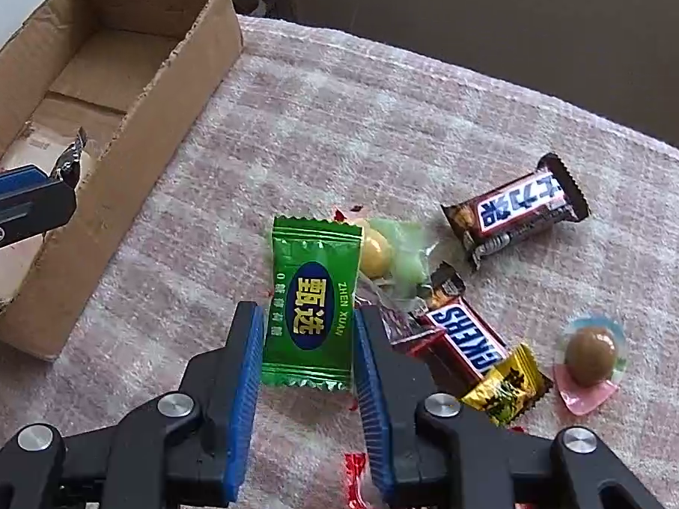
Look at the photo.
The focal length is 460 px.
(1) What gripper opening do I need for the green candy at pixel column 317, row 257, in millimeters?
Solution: 21 mm
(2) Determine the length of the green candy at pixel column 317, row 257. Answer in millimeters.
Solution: 45 mm
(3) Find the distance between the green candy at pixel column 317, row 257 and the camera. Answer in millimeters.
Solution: 123 mm
